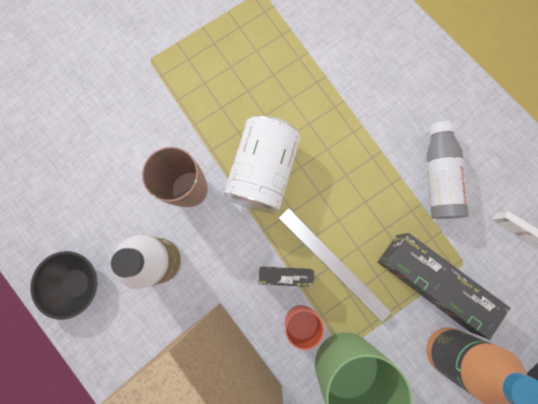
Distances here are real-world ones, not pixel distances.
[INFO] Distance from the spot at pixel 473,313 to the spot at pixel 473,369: 8 centimetres
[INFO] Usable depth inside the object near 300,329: 4 centimetres
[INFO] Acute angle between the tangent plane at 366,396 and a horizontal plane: 87°
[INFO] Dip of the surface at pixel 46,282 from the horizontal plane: 47°
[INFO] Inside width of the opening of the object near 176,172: 6 centimetres
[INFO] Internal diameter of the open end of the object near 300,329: 4 centimetres
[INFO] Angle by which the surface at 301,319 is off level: 0°
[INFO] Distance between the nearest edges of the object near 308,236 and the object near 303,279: 2 centimetres
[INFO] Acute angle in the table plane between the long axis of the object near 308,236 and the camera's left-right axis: 46°
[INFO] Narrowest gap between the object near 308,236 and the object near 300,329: 5 centimetres
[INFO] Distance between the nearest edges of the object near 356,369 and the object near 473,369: 6 centimetres
